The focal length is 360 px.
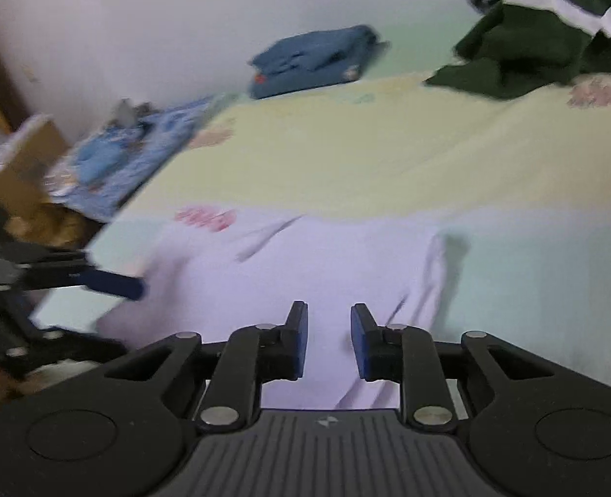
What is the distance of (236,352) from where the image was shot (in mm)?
87

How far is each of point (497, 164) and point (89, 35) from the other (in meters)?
1.353

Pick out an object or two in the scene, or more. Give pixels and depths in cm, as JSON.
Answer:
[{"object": "cardboard box", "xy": [28, 178], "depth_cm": 107.4}]

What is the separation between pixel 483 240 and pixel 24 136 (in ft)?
4.929

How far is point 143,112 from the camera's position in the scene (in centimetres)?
112.8

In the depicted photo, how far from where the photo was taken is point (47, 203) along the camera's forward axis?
3.776 ft

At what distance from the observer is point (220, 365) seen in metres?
0.080

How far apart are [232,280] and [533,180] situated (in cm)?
24.8

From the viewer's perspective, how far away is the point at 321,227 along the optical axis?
0.252 metres

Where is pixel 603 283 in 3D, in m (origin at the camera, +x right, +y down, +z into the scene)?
(0.182, 0.026, 0.168)

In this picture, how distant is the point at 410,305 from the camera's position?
7.96 inches

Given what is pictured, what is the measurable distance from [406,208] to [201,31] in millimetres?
847

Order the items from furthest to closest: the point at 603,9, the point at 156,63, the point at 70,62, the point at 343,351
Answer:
the point at 70,62 → the point at 156,63 → the point at 603,9 → the point at 343,351

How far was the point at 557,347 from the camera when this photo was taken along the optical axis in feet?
0.529

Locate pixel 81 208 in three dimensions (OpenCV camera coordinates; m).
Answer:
(-0.525, -0.083, 0.730)

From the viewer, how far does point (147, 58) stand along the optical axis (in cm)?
96.4

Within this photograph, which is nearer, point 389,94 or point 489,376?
point 489,376

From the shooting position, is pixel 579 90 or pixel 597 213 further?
pixel 579 90
